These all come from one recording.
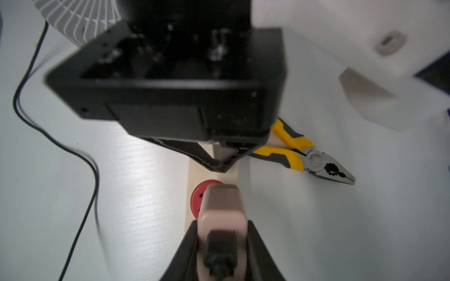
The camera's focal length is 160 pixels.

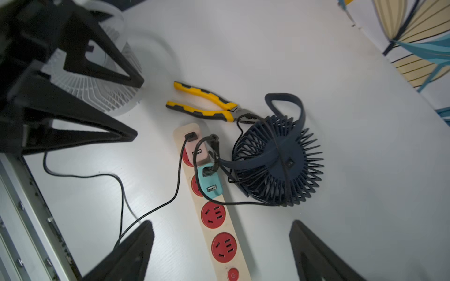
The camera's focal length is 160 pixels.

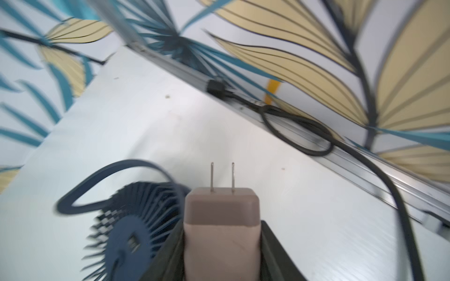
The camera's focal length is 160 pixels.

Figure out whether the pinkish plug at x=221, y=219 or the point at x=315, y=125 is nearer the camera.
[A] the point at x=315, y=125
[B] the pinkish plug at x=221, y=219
[B]
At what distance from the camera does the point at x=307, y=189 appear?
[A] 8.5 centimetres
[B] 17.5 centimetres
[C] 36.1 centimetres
[B]
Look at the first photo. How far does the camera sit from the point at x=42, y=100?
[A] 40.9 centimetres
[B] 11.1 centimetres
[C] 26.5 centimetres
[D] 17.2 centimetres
[D]
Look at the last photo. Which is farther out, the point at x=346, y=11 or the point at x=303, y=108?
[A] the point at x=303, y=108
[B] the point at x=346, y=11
[A]
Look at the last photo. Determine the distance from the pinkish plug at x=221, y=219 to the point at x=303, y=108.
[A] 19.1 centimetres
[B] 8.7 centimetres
[A]
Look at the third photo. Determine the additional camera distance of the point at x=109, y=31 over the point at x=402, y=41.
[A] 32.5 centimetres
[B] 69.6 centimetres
[A]
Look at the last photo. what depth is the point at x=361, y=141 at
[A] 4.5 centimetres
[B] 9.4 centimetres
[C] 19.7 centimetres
[C]
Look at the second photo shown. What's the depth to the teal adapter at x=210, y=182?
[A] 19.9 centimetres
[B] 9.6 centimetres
[A]
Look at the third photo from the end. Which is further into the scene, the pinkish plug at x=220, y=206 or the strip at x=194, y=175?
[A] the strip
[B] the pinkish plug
[A]
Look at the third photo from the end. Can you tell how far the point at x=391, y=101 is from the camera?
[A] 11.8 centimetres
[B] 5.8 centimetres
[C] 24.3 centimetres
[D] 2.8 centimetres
[B]
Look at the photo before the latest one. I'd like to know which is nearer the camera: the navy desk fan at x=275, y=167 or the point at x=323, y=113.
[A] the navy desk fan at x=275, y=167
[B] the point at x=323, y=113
[A]
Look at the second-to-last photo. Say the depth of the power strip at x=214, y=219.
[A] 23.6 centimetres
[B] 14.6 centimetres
[A]
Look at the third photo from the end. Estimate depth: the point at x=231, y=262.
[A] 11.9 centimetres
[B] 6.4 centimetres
[B]
